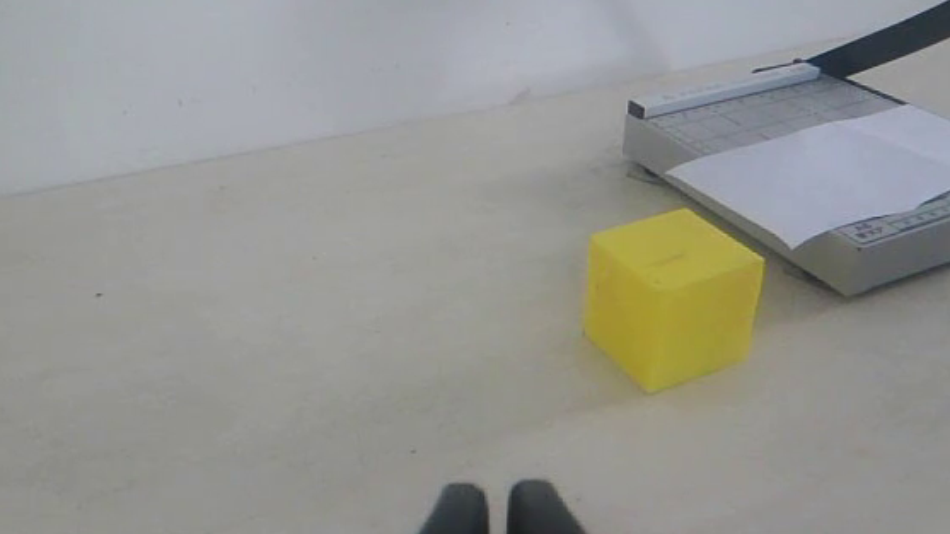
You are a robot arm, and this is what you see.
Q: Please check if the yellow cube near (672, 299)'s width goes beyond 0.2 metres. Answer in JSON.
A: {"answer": false}
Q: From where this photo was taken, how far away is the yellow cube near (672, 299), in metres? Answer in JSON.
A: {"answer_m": 0.371}
